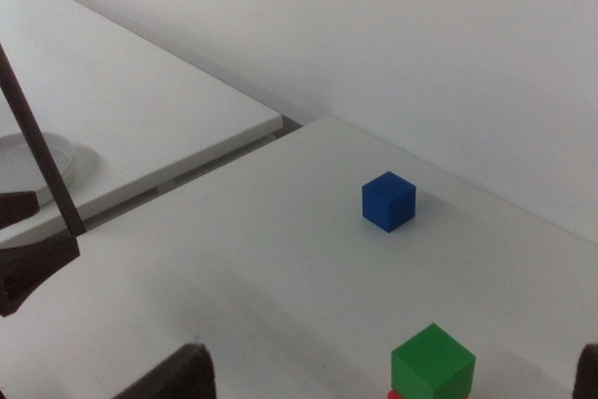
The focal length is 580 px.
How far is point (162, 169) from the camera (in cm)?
88.9
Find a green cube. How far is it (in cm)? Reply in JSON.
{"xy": [432, 363], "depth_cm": 46.9}
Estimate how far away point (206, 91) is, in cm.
107.3
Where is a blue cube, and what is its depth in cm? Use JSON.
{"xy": [390, 193], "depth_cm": 74.1}
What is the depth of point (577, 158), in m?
0.694
